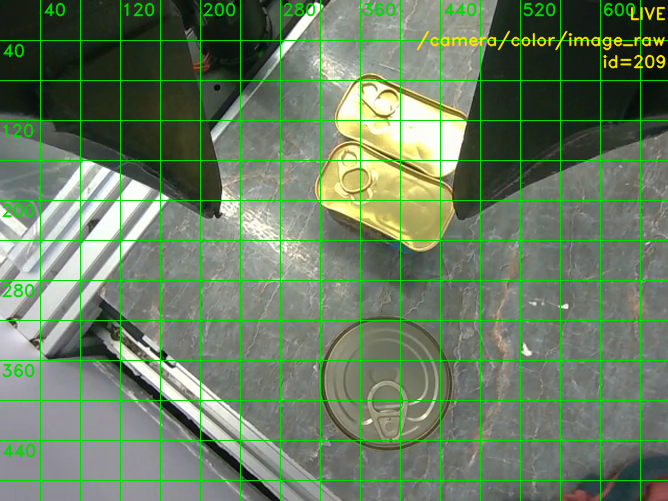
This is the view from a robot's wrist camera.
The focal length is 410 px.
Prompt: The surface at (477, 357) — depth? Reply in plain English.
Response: I'd estimate 328 millimetres.

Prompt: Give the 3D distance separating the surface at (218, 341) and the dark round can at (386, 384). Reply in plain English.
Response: I'd say 173 millimetres.

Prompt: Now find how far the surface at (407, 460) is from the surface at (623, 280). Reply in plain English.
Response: My estimate is 227 millimetres.

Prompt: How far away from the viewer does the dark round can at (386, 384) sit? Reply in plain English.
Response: Looks like 229 millimetres.

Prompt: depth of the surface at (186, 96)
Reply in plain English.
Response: 116 millimetres from the camera.

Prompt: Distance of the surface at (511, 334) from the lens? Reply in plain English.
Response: 328 millimetres from the camera.

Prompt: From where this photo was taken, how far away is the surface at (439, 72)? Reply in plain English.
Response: The surface at (439, 72) sits about 361 millimetres away.

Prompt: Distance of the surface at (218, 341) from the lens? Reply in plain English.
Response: Somewhere near 345 millimetres.

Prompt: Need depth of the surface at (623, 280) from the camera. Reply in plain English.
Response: It's about 327 millimetres away.

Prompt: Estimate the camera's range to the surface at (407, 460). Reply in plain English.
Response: Maybe 322 millimetres.

